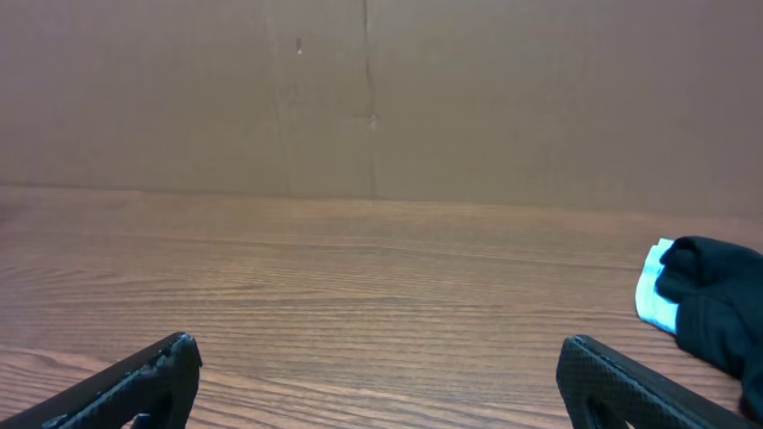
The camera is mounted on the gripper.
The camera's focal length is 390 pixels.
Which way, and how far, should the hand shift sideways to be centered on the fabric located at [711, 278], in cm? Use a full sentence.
The TCP must translate sideways to align with the fabric located at [711, 278], by 33.2 centimetres right.

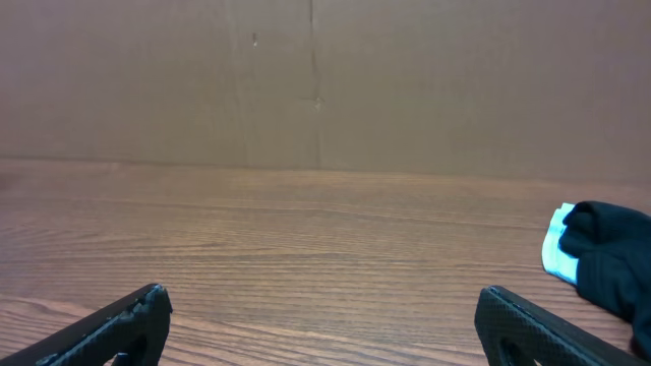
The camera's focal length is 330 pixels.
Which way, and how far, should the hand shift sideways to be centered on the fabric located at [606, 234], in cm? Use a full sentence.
The TCP must translate sideways to align with the fabric located at [606, 234], by 33.1 centimetres right.

